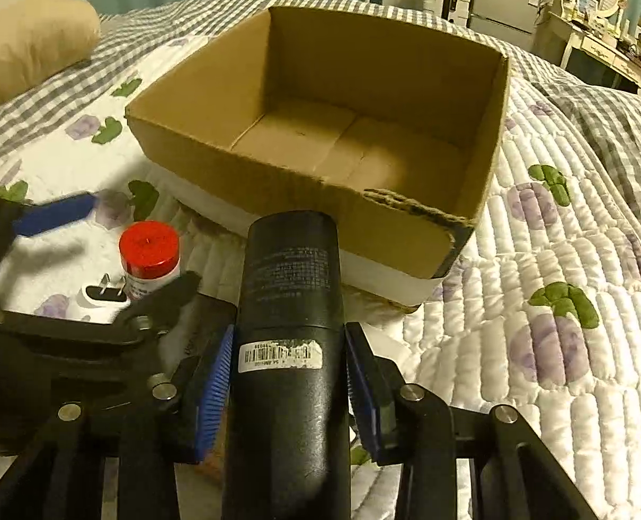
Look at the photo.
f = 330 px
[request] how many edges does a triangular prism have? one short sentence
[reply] A triangular prism has nine edges.
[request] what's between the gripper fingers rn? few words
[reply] a black cylindrical bottle
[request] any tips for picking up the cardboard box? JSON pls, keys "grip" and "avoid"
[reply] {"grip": "pinch an intact side wall gently", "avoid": "the torn part of the rim"}
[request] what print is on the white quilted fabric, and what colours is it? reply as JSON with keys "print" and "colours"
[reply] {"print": "flowers with leaves", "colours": ["purple", "green"]}
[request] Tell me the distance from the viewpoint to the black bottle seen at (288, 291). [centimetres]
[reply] 11.4 cm
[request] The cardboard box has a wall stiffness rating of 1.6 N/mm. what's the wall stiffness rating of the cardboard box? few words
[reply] 1.6 N/mm
